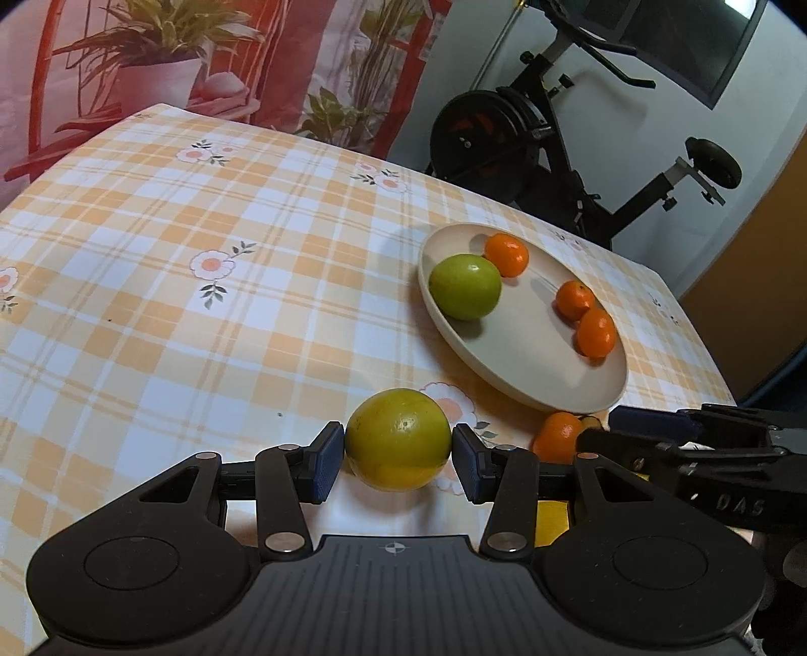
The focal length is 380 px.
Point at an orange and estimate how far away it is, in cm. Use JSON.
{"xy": [505, 251], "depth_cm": 30.7}
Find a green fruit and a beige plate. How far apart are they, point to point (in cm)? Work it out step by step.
Green fruit: at (466, 283), depth ≈ 23.6 cm
Beige plate: at (522, 349), depth ≈ 27.1 cm
Offset across the image ≈ 6.6 cm
Depth offset = 27.1 − 23.6 = 3.5 cm
Total distance = √(offset across the image² + depth offset²) = √(6.6² + 3.5²) = 7.5 cm
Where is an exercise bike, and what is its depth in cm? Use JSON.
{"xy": [488, 138], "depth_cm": 119.4}
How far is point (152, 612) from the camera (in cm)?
3.6
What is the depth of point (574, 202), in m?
1.040
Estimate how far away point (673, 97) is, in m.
0.856
